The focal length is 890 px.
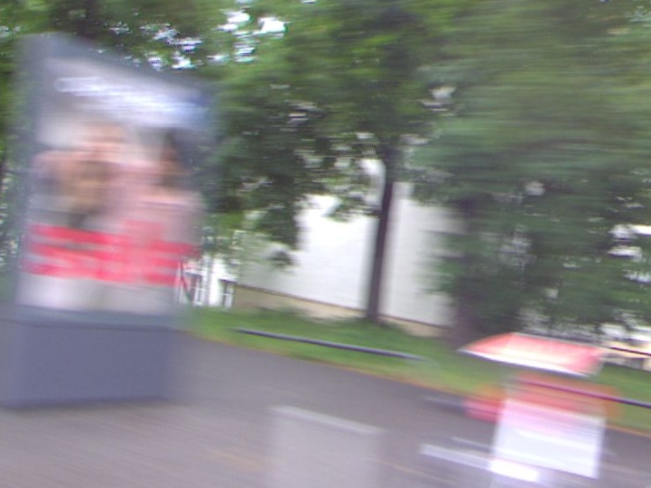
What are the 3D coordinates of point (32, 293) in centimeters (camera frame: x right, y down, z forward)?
(-196, 34, 670)

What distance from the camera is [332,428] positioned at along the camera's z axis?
7.18 m

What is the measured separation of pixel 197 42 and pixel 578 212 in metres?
7.82

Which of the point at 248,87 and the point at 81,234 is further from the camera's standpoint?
the point at 248,87

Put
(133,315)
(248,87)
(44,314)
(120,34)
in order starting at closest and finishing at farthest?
1. (44,314)
2. (133,315)
3. (120,34)
4. (248,87)

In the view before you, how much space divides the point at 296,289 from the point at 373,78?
53.8 feet

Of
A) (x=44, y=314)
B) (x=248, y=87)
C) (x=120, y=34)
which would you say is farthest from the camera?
(x=248, y=87)

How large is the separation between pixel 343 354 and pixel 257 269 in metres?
22.1

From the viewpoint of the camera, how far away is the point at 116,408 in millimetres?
7227

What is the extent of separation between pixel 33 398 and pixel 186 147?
214 cm

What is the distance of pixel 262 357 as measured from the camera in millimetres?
11052

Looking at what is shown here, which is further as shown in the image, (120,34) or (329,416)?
(120,34)

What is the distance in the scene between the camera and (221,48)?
1539 centimetres

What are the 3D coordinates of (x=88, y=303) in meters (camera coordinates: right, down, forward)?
(-1.68, 0.43, 7.00)

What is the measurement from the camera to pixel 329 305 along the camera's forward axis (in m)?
29.9

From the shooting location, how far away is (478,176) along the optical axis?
1009 cm

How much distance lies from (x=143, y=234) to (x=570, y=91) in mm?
3480

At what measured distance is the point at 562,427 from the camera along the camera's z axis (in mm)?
3734

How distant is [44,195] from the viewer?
6.73 m

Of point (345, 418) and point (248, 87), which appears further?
point (248, 87)

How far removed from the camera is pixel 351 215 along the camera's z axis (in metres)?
25.3

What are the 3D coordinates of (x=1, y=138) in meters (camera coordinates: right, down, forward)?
(-6.85, -2.16, 21.52)

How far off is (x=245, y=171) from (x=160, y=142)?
11858 millimetres
